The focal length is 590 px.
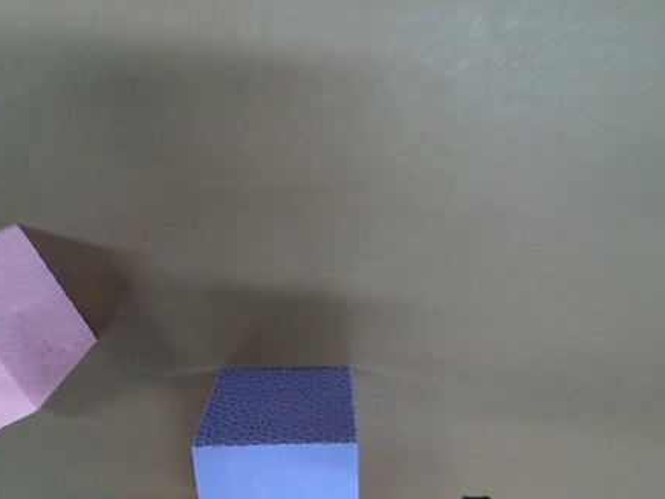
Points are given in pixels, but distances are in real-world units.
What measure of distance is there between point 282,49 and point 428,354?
0.140 metres

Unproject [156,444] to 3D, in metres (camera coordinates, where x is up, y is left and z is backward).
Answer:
(-0.093, 0.084, -0.274)

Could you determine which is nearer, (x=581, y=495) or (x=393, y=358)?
(x=393, y=358)

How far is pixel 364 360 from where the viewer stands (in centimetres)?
26.1

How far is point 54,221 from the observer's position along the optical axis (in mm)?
244

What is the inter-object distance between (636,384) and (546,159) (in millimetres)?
113

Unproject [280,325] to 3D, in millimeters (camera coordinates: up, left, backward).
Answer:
(-33, 23, -256)

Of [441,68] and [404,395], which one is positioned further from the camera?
[404,395]

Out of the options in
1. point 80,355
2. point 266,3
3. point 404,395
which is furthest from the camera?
point 404,395

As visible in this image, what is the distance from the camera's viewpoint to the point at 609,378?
0.863 feet

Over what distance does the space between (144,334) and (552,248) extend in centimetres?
17.9

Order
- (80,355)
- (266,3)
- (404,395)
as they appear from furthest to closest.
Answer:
(404,395) > (80,355) > (266,3)

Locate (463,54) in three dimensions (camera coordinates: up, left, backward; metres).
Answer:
(0.072, -0.049, -0.226)

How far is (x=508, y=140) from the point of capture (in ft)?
0.769

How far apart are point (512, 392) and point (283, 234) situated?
0.413 feet

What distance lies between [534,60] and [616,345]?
127 millimetres

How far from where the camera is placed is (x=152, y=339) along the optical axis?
10.18 inches

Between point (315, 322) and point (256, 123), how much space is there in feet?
0.284

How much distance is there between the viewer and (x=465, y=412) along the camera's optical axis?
0.268 m

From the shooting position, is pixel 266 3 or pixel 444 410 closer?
pixel 266 3

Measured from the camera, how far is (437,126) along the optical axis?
0.763 feet

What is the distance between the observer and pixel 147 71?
22.7 cm

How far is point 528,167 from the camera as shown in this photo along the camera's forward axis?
0.778 ft
